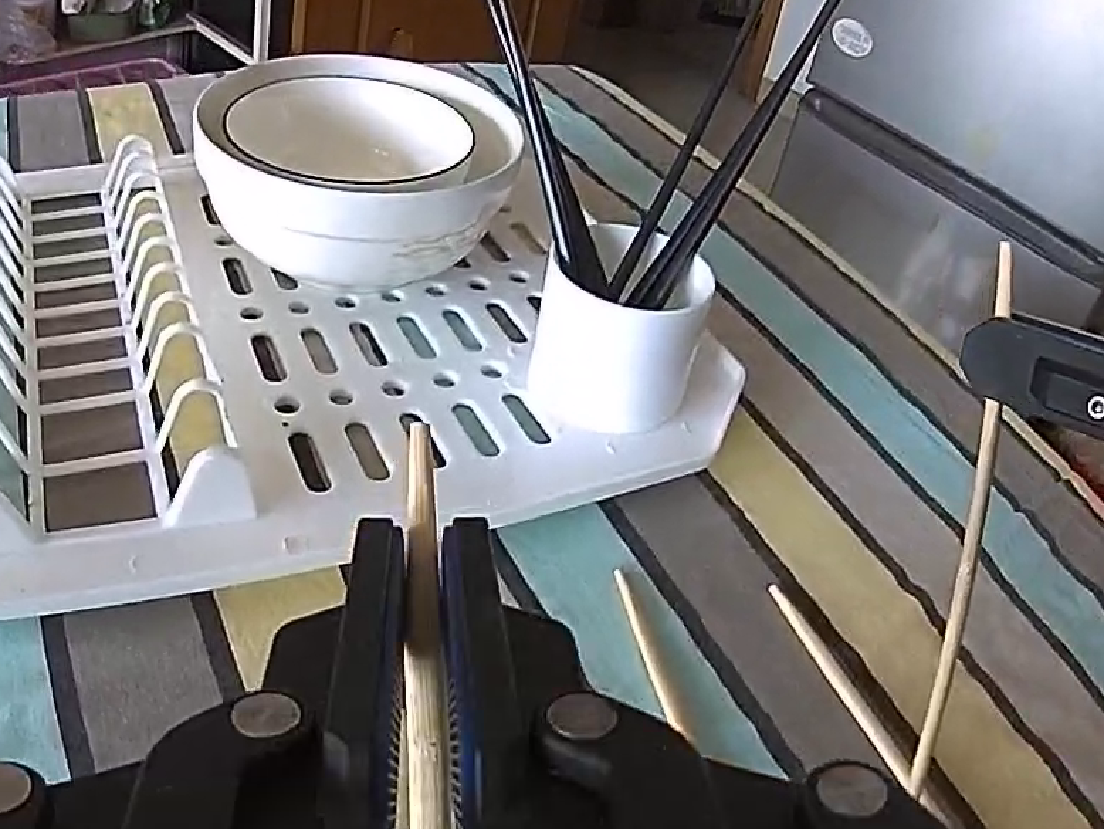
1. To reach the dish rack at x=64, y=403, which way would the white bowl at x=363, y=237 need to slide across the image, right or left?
Left.
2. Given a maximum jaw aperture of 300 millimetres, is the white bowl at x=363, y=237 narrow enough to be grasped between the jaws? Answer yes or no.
Yes.
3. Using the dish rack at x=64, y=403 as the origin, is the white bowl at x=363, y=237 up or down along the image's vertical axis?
Up.
